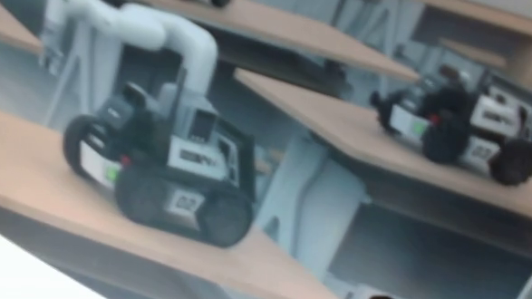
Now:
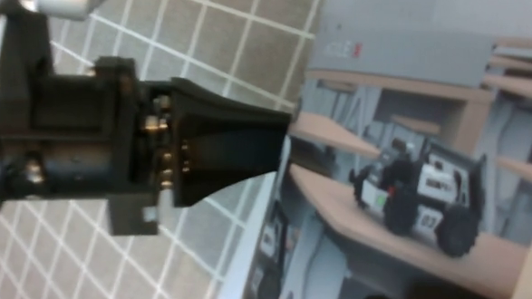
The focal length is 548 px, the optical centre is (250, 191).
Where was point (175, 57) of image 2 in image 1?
out of view
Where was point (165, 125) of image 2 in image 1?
out of view
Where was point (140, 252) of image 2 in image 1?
out of view
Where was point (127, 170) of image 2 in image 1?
out of view
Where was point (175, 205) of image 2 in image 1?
out of view
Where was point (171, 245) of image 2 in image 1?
out of view
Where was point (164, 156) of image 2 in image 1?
out of view
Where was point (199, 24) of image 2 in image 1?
out of view
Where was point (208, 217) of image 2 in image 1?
out of view
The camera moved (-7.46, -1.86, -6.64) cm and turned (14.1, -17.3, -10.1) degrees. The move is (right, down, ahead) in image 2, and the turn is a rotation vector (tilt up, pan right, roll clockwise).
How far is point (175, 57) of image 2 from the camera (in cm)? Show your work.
Match in image 1: out of view, so can't triangulate
Depth by eye ≈ 37.3 cm
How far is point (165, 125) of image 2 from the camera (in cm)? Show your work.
Match in image 1: out of view, so can't triangulate
Depth by eye ≈ 22.9 cm
